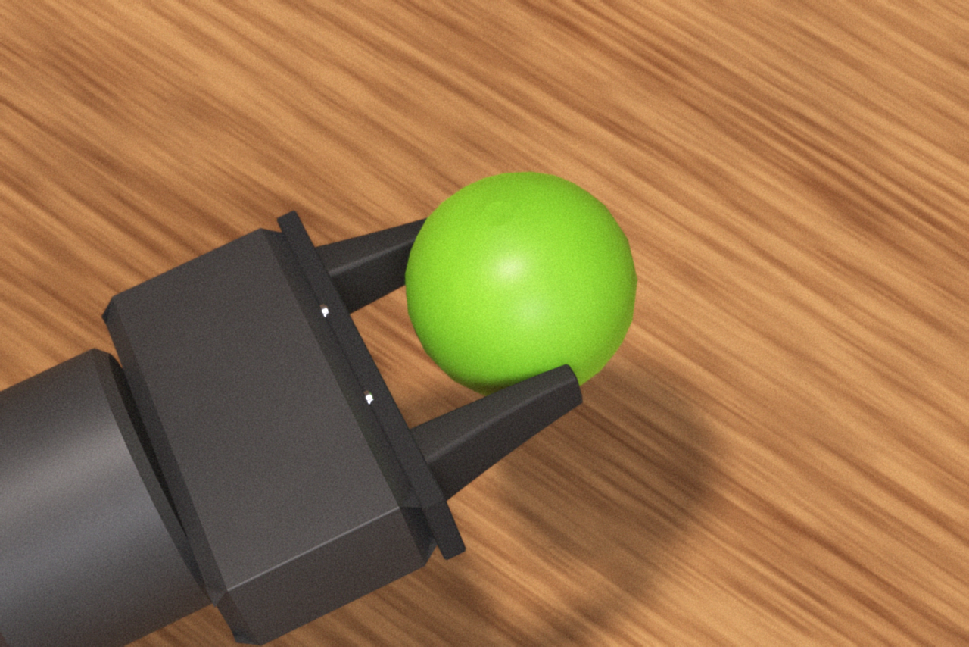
Could you estimate how far point [336, 320] is from the camera?

49.3 centimetres

camera to point [283, 590] distance pls

45.1 centimetres

From the camera's point of view, is point [101, 362] more than 90 centimetres away?

nope

Find the depth of point [809, 411].

59.8 centimetres

How far do you reckon point [461, 466] is from point [101, 362]?

9.3 centimetres

What's the range from the camera to point [80, 545]?

45.1 centimetres

What depth would a depth sensor at the camera report for point [461, 466]?

46.7 centimetres

